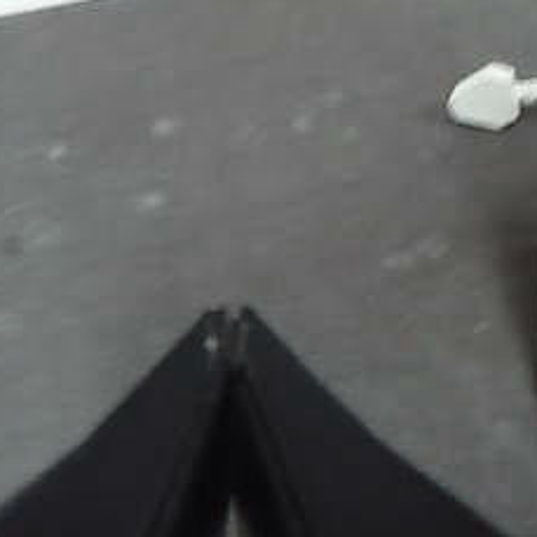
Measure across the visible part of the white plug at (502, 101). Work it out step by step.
Real size ~ 3.6 cm
Endpoints: (500, 131), (505, 65)
Size in pixels = sqrt((505 - 500)**2 + (131 - 65)**2) = 66 px
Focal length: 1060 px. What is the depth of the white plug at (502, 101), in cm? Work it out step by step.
Distance from the camera = focal length * real size / size in pixels = 1060 * 3.6 / 66 = 57.8 cm
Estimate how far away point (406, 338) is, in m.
0.46
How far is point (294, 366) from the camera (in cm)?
11.0
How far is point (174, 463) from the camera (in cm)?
9.1
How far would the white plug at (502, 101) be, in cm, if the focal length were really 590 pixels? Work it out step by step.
Distance from the camera = focal length * real size / size in pixels = 590 * 3.6 / 66 = 32.2 cm
